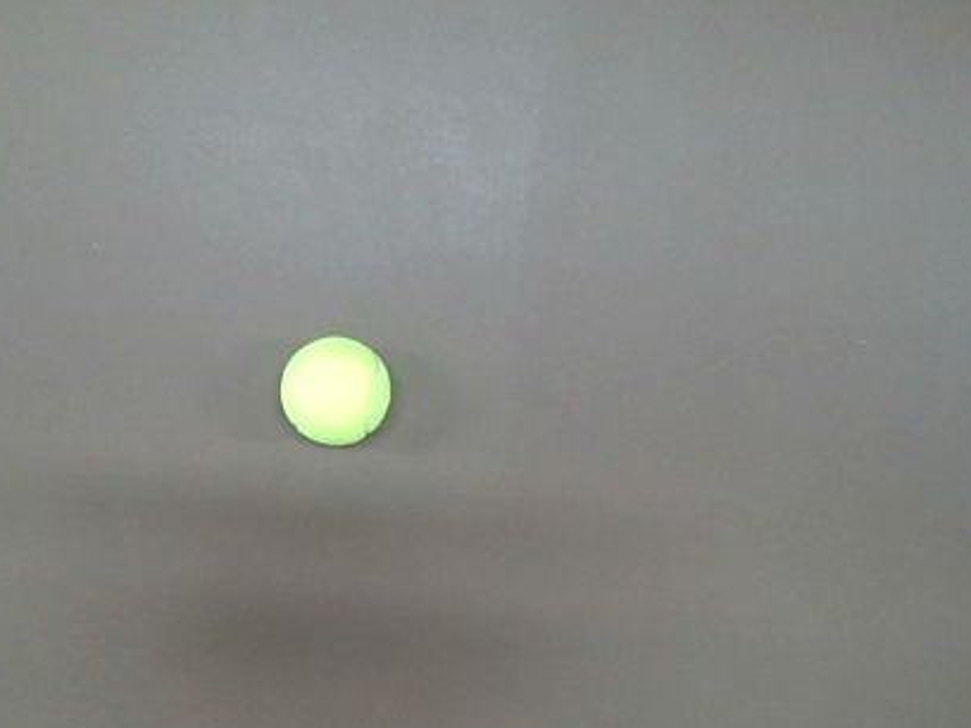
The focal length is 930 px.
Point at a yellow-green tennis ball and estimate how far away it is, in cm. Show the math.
Location: (334, 391)
Edges: (296, 352), (374, 430)
Apparent span = √((374 - 296)² + (430 - 352)²) = 110 px
Real span ≈ 6.5 cm
Depth = focal length · real span / apparent span = 930 · 6.5 / 110 = 55.0 cm
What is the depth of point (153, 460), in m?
0.599
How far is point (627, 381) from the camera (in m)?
0.585
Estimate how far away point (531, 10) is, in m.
0.554
